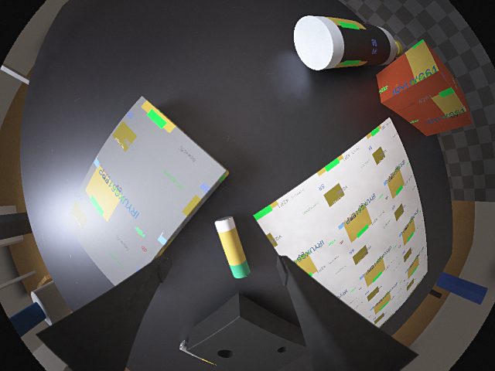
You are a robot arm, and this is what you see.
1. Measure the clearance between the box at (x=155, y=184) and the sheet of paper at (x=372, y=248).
1.5 in
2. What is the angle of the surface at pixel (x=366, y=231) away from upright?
90 deg
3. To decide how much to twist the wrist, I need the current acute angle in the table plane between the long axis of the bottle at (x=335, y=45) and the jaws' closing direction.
24 deg
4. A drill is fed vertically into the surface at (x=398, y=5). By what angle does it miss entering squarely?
90 deg
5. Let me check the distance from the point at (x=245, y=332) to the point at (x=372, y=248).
6.2 in
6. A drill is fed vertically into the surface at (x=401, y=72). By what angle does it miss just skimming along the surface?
0 deg
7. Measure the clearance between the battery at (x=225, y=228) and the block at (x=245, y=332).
0.9 in
